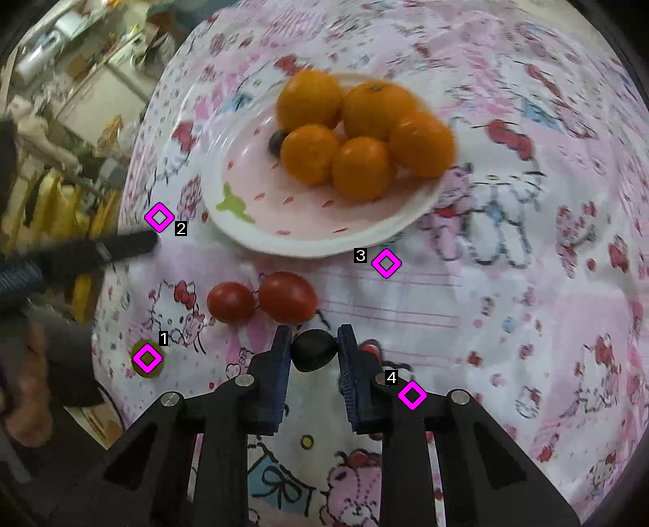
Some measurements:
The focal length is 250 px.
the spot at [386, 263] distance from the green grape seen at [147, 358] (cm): 19.1
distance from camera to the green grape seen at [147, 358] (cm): 15.7
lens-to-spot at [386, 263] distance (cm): 14.7
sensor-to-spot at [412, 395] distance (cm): 6.6
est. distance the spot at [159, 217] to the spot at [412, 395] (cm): 24.5
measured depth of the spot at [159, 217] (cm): 20.6
